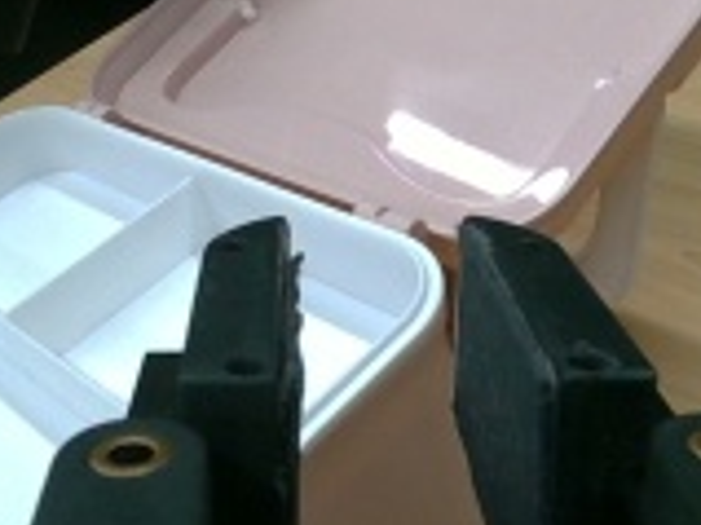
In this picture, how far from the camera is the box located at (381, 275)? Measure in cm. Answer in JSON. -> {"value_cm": 25.4}
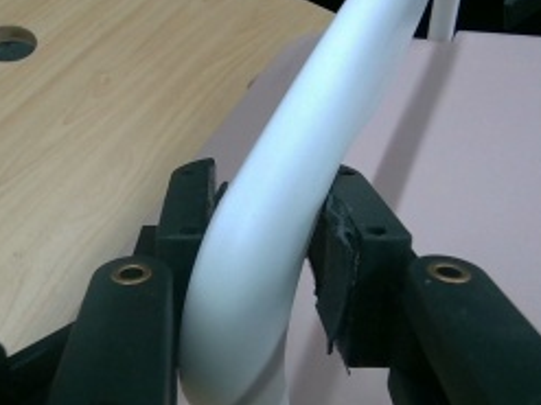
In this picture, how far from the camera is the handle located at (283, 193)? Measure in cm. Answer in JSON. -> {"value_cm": 8.8}
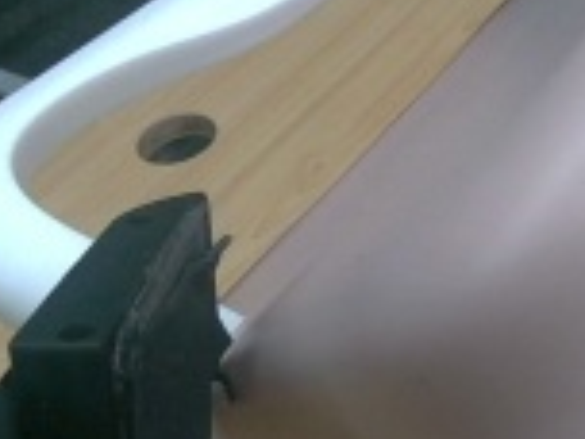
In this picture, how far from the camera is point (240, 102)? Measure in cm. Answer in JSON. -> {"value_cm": 54.6}
